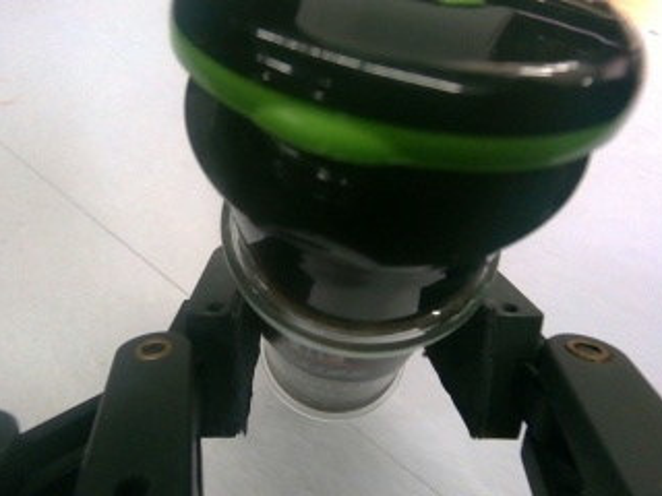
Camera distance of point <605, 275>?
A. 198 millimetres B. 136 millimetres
A
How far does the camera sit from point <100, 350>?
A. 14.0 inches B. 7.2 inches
B
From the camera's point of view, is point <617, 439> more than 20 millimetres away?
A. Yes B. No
A
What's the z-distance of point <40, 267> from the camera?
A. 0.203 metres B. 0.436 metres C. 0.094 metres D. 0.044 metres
A
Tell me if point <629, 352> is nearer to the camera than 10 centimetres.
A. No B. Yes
A
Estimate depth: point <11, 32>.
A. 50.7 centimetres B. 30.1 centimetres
B
